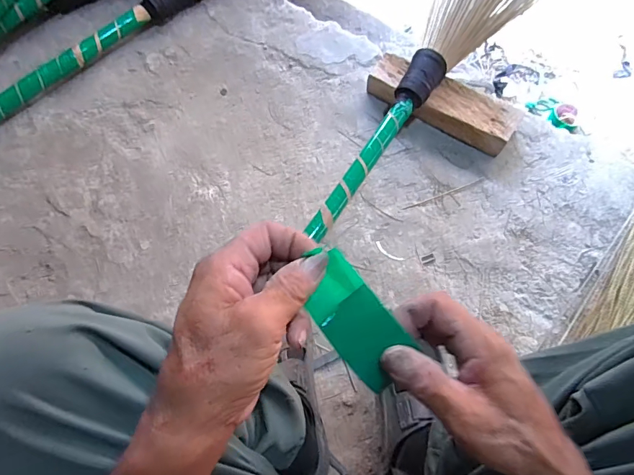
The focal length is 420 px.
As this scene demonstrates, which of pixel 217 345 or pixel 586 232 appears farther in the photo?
pixel 586 232

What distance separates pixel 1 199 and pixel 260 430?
2.414 feet

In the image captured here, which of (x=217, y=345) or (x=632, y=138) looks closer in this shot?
(x=217, y=345)

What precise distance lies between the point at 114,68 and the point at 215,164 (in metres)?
0.368

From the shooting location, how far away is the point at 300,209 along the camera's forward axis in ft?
2.707

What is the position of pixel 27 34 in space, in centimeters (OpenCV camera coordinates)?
(-71.0, -49.8, 101.6)

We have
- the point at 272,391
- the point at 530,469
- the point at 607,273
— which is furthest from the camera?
the point at 607,273

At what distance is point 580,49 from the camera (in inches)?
53.76

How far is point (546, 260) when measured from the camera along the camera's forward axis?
77.1 centimetres

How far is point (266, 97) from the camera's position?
3.037 ft

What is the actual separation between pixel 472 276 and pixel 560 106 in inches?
33.24

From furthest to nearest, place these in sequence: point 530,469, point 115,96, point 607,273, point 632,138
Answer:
point 632,138, point 115,96, point 607,273, point 530,469

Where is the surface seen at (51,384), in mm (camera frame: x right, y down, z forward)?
(-164, 91, 256)

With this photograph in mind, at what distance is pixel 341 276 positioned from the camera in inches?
11.07

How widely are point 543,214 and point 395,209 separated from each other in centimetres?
28.3

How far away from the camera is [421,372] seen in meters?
0.266

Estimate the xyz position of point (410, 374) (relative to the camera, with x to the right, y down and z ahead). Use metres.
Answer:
(0.060, 0.088, 0.266)

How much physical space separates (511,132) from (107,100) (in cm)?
86.2

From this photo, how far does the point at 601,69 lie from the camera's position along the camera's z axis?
135.4cm

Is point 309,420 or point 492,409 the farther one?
point 309,420

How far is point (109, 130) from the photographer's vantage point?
0.898 m

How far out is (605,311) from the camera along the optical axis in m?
0.712

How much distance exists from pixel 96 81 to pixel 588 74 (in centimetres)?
145.1
